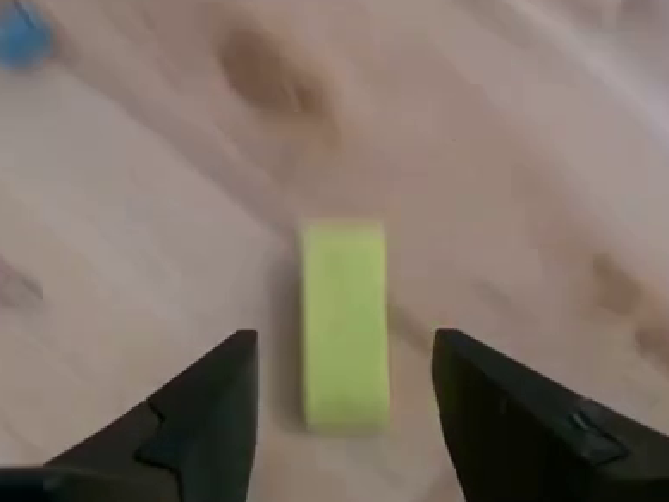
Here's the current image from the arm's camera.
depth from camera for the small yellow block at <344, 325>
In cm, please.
13.2
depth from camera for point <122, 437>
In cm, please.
6.2
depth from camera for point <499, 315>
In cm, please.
14.4
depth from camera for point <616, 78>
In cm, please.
15.2
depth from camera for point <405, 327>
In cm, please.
14.2
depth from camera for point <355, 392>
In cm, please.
13.1
